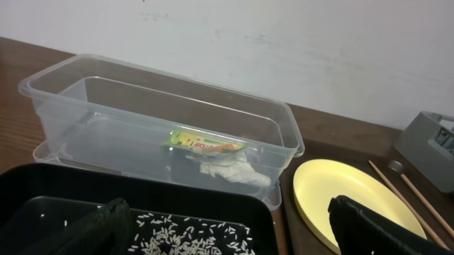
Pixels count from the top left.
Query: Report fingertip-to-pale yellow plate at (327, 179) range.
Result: 33.6 cm
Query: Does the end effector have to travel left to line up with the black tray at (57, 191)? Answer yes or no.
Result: Yes
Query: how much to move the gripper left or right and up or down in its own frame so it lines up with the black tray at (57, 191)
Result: Left by 18.2 cm, down by 9.6 cm
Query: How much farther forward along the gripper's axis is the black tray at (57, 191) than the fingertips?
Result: 11.7 cm
